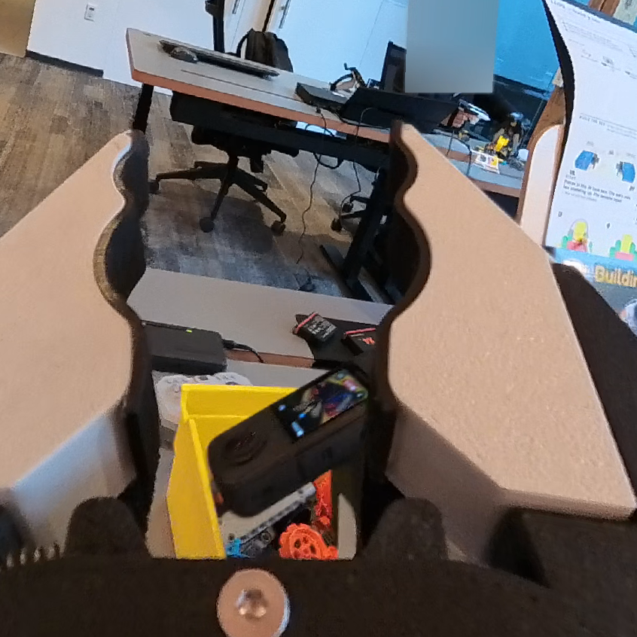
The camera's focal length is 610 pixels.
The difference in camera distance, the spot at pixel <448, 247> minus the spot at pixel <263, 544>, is -38.7 centimeters.
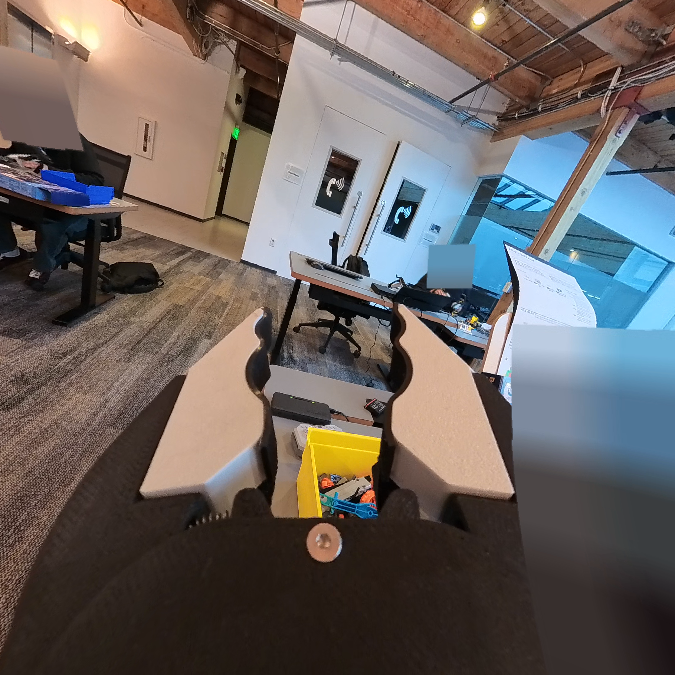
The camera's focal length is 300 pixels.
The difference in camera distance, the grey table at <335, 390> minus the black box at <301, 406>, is 14.8 centimeters.
